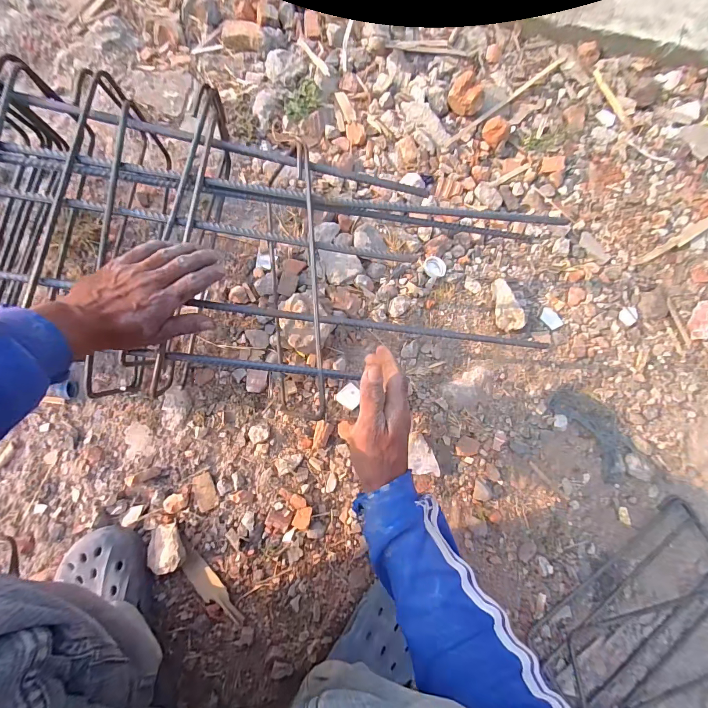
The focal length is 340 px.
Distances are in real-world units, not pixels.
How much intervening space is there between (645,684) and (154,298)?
2.785 ft

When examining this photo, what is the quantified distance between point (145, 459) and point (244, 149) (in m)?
0.45

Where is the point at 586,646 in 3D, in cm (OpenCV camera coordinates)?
(34.3, 43.2, 50.4)

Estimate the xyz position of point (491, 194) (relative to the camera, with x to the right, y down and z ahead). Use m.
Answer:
(0.258, -0.300, 0.640)

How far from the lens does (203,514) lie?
0.49 m

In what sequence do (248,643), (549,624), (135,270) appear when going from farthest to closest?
(549,624) → (248,643) → (135,270)

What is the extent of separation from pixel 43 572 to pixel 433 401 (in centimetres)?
59.2

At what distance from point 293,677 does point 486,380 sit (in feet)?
1.63

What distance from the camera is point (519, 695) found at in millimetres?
255

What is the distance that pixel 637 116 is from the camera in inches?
27.22

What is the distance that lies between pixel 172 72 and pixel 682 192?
1007 millimetres

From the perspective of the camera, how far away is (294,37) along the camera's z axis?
65.7 centimetres

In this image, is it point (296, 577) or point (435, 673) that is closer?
point (435, 673)

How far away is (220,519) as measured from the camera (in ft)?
1.61

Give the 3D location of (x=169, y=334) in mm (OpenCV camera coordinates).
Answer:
(-200, -22, 369)

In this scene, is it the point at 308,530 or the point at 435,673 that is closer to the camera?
the point at 435,673

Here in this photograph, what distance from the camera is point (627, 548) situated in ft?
1.80

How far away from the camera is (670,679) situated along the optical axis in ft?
1.66

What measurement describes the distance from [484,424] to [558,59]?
75.3 cm

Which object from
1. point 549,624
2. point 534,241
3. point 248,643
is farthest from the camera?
point 534,241

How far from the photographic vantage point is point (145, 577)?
1.450 feet

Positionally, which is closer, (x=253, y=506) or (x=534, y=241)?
(x=253, y=506)

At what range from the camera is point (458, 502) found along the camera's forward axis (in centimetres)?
53.9
